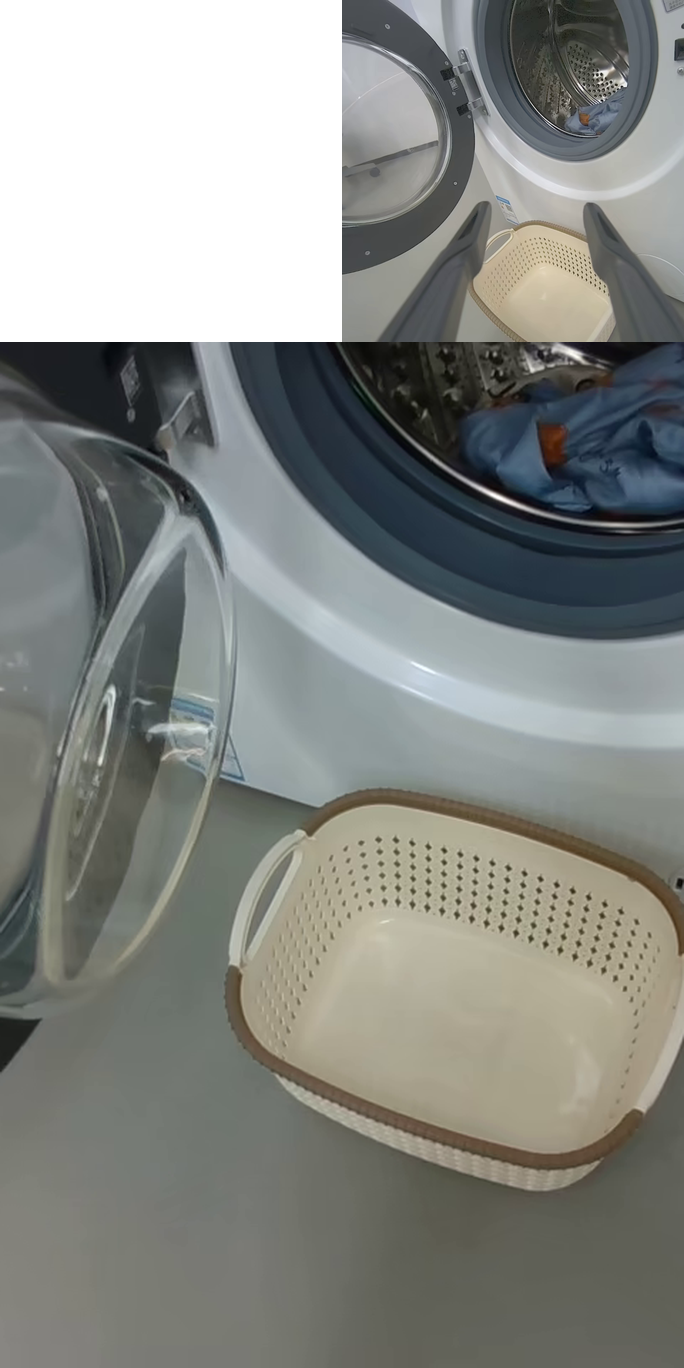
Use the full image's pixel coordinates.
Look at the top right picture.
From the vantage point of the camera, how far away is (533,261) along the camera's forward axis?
572mm

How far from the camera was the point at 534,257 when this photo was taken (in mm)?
570

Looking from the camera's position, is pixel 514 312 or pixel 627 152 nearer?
pixel 627 152

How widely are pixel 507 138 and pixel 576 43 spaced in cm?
31.9

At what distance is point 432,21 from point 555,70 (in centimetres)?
32.2

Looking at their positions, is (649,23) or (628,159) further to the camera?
(628,159)

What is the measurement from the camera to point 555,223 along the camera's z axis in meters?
0.53

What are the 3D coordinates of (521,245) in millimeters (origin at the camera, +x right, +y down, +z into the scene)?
(22, 175, 554)

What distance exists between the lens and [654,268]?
374 mm

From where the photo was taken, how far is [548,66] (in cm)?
61.3

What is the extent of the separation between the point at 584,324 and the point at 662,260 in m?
0.21

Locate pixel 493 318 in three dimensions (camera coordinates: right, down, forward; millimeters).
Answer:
(-34, 263, 417)

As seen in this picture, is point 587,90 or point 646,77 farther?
point 587,90

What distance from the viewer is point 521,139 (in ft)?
1.62

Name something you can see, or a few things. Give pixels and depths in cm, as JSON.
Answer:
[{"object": "basket", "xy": [539, 281], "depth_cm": 55.6}]

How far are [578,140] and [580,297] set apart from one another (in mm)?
334

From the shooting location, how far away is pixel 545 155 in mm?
466

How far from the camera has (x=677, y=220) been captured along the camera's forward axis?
0.30 metres
